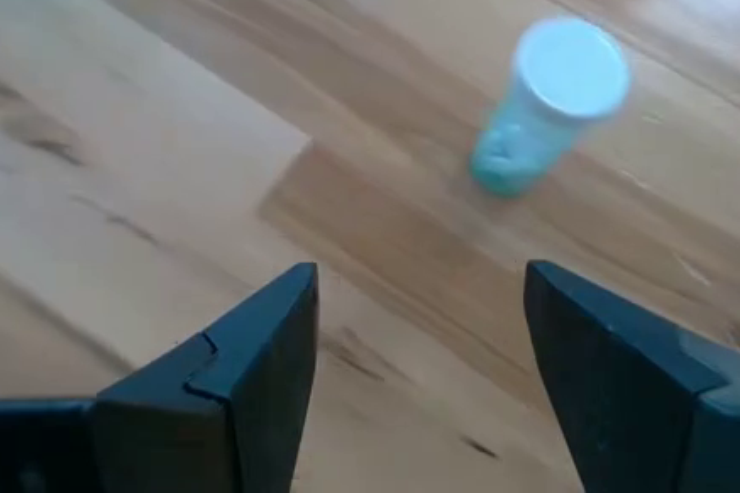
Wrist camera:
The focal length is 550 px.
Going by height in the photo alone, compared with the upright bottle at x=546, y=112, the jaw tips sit lower.
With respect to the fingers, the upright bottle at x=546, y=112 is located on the right.
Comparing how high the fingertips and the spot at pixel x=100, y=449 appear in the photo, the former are higher.
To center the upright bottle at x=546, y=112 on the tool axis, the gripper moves 2.8 cm right and 2.8 cm up.
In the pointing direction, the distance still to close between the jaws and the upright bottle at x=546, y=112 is 2.9 cm.
